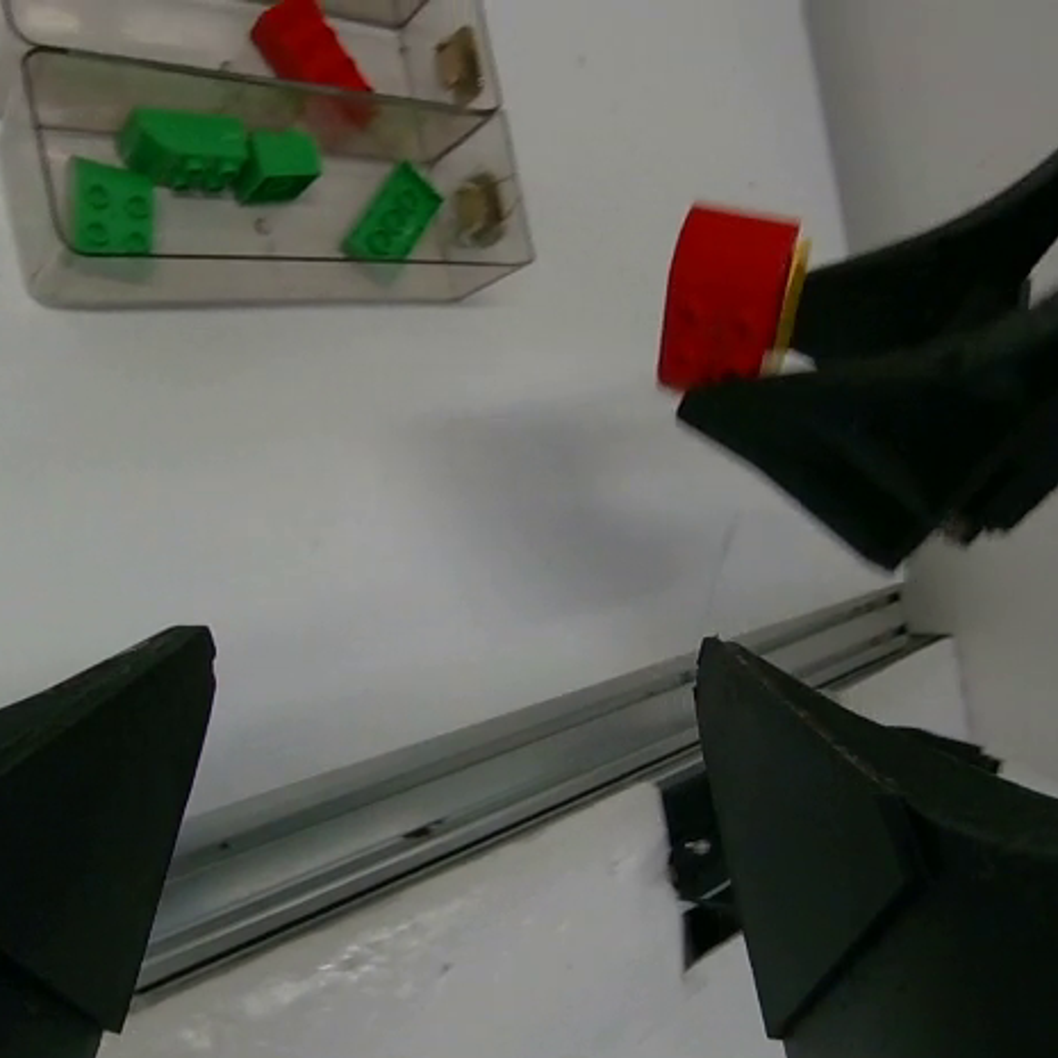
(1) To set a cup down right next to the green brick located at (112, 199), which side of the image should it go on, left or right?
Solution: Left.
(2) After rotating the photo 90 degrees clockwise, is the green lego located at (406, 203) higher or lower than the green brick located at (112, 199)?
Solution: Lower.
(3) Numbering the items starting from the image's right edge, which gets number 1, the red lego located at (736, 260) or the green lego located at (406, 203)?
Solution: The red lego.
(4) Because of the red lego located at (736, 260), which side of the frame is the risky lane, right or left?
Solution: Right.
